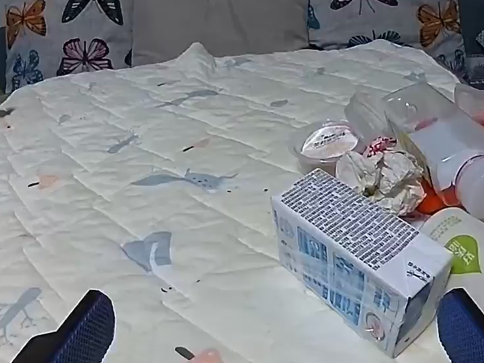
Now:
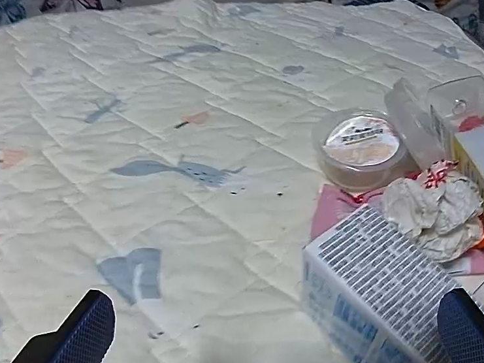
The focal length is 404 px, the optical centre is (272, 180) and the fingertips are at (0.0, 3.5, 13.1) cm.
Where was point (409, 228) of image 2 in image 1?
[355, 186]
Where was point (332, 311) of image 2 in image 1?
[298, 247]
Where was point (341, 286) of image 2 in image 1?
[299, 220]
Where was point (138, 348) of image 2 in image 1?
[151, 300]
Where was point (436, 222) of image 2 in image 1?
[378, 182]
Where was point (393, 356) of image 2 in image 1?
[343, 270]
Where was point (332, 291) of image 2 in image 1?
[293, 227]
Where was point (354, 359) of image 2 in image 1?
[322, 292]
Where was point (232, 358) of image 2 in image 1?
[225, 301]
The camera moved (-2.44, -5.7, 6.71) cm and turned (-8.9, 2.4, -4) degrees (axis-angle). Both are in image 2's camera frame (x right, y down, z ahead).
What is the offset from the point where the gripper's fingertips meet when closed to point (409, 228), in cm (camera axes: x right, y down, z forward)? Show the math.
In image 1: (355, 186)
Lens distortion: small
With the camera's turn undone = (355, 186) rotated by (8.9, -2.4, 4) degrees = (340, 128)
Shift in y = 128 - 228 = -100 px
Pixels from centre = 128 - 180 = -52 px
Depth = (focal length * move down - pixels from centre * move ahead) / shift = (404 * (-5.7) - (-52) * 6.71) / (-100) = (-2302.8 - (-348.92)) / (-100) = -1953.88 / (-100) = 19.5 cm
Right of the camera: about 6.9 cm
Down from the camera: about 2.5 cm
From the fingertips = (right, down, depth) - fingertips = (6.9, 2.5, 19.5) - (0.0, 3.5, 13.1) = (6.9, -1.0, 6.4) cm
Between the fingers? no
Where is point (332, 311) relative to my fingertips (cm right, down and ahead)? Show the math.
In image 1: (298, 247)
Lens distortion: small
With the camera's turn undone = (298, 247) rotated by (8.9, -2.4, 4) degrees = (278, 185)
Shift in y = 185 - 311 = -126 px
Pixels from centre = 185 - 180 = 5 px
Depth = (focal length * move down - pixels from centre * move ahead) / shift = (404 * (-5.7) - 5 * 6.71) / (-126) = (-2302.8 - 33.55) / (-126) = -2336.35 / (-126) = 18.5 cm
Right of the camera: about 2.9 cm
Down from the camera: about 6.3 cm
From the fingertips = (right, down, depth) - fingertips = (2.9, 6.3, 18.5) - (0.0, 3.5, 13.1) = (2.9, 2.8, 5.4) cm
Between the fingers? no
